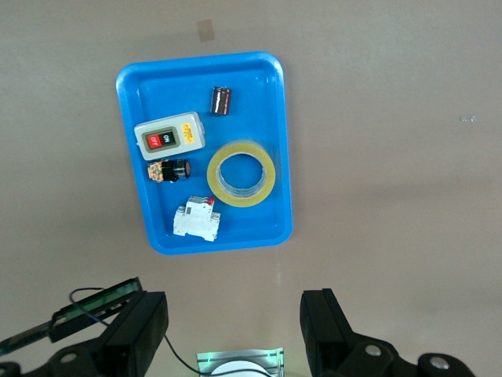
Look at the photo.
[request] Compute the real length of the dark little block.
A) 1.7 in B) 0.8 in
[reply] A)
[request] I'm about to grab the dark little block. How wide is it?
A) 2.0 in B) 3.4 in C) 1.2 in
[reply] C)
[request] What's the grasp width for the white breaker?
A) 3.0 in B) 1.5 in C) 6.2 in
[reply] A)
[request] Could you work out the distance between the grey switch box located at (x=169, y=136) and the blue tray located at (x=251, y=85)?
A) 6.3 in B) 10.5 in
[reply] A)
[request] Tell me the distance from the camera to the blue tray.
A) 20.0 in B) 38.7 in
[reply] A)
[request] Order the tape and the grey switch box by distance to the camera: which is closest?
A) the tape B) the grey switch box
[reply] B)
